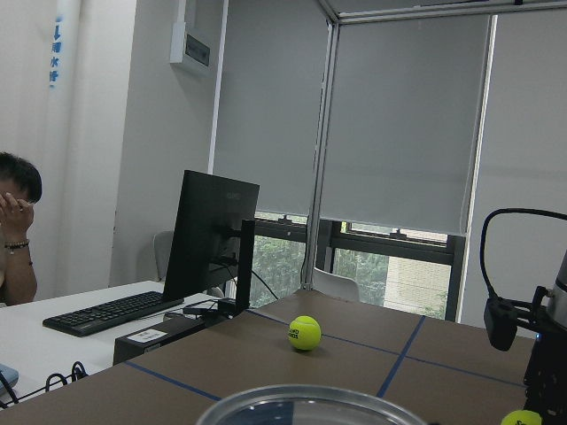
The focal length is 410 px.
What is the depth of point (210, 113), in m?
2.896
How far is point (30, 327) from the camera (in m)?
1.046
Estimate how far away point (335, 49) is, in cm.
138.7
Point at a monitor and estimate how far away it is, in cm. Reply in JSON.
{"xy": [213, 234], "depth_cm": 112.5}
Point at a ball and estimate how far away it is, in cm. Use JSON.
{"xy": [304, 336], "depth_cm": 83.4}
